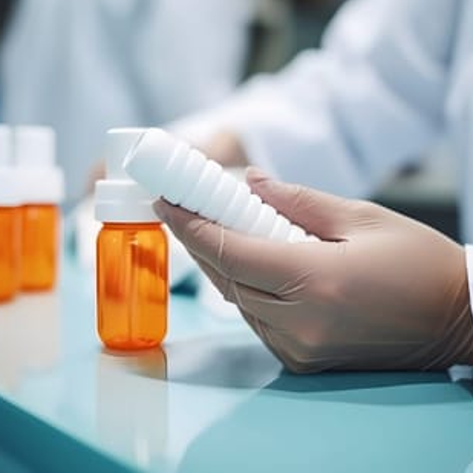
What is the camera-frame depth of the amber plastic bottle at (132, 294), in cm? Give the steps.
Edge pixels: (131, 223), (133, 351)
Actual size parallel to the image plane: about 8.6 cm
Apparent size = sqrt((133 - 131)^2 + (351 - 223)^2) = 128 px
Focal length: about 740 px
Depth = focal length * actual size / apparent size = 740 * 8.6 / 128 = 49.7 cm
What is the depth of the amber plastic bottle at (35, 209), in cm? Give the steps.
Edge pixels: (37, 126), (44, 292)
Actual size parallel to the image plane: about 15.7 cm
Apparent size = sqrt((44 - 37)^2 + (292 - 126)^2) = 166 px
Depth = focal length * actual size / apparent size = 740 * 15.7 / 166 = 70.0 cm
